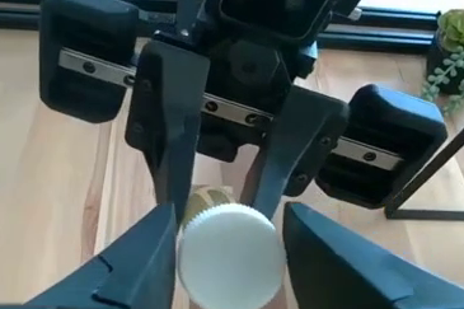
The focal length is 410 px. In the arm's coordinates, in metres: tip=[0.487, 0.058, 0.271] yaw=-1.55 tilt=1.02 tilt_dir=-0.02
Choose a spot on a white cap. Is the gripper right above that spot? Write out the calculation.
White cap: pixel (230, 244)
Spot straight below the gripper: (238, 217)
Gap right in the image ~ -0.003 m
Gap up in the image ~ -0.009 m
Image right, in the arm's axes = (cos(yaw), sin(yaw)) = (cos(-1.55), sin(-1.55)) = (0.021, -1.000)
Image up, in the arm's axes = (-sin(yaw), cos(yaw)) = (1.000, 0.021)
Move = gap right * image right + gap up * image up = -0.003 * (0.021, -1.000) + (-0.009) * (1.000, 0.021) = (-0.009, 0.003) m
Target = tip + move = (0.487, 0.058) + (-0.009, 0.003) = (0.478, 0.061) m
Distance to move = sqrt((-0.009)**2 + 0.003**2) = 0.009 m
Lined up (within 0.02 m)? 0.009 < 0.02, so yes
